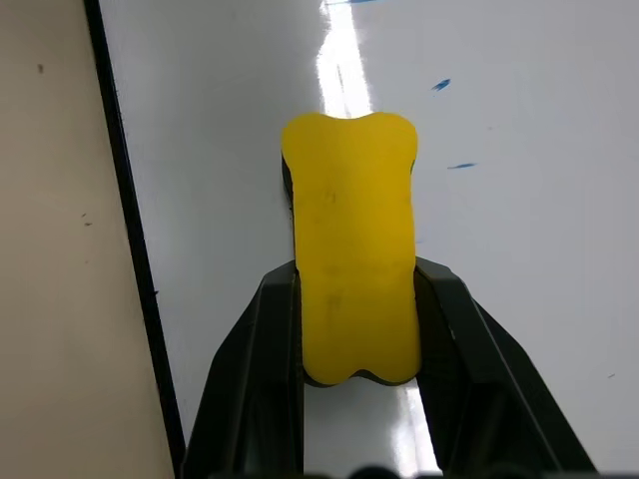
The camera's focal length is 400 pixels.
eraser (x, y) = 351,259
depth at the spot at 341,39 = 0.126 metres.
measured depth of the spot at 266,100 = 0.122 metres.
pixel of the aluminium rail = No aluminium rail in this image.
